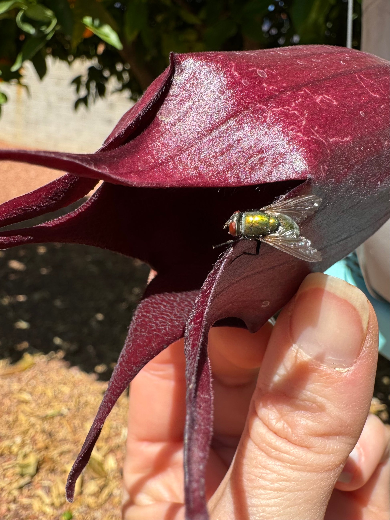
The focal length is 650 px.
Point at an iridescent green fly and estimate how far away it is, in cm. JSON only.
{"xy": [277, 226], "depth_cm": 8.2}
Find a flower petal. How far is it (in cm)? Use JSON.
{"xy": [134, 355], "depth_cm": 8.3}
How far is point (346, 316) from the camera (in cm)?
9.5
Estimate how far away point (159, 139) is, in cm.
7.5
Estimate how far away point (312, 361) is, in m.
0.097
